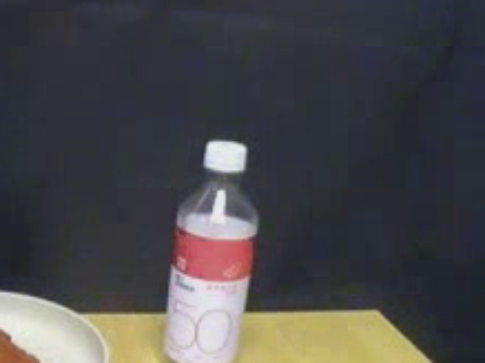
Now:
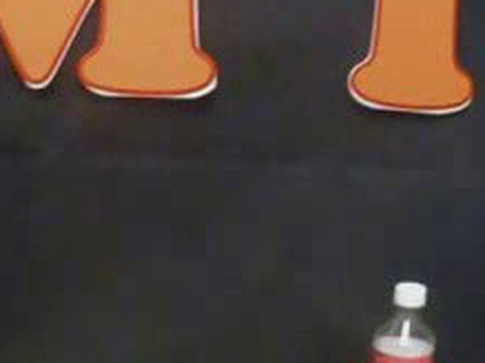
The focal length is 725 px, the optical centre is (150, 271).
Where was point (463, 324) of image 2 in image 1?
[315, 209]
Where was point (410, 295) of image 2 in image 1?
[226, 157]
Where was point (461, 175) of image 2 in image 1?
[322, 30]
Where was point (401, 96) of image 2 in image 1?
out of view
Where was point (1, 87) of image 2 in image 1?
out of view
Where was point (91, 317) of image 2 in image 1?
out of view
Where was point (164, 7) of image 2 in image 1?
out of view
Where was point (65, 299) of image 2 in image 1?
out of view
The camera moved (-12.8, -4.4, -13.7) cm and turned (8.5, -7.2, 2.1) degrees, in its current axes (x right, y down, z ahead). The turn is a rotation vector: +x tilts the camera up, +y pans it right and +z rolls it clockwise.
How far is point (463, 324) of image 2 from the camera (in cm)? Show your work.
Same point in image 1: (315, 209)
Lens distortion: too large to triangulate
Depth by eye ≈ 82.3 cm
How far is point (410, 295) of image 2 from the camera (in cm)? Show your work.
Same point in image 1: (226, 157)
Lens distortion: too large to triangulate
Depth by eye ≈ 62.0 cm
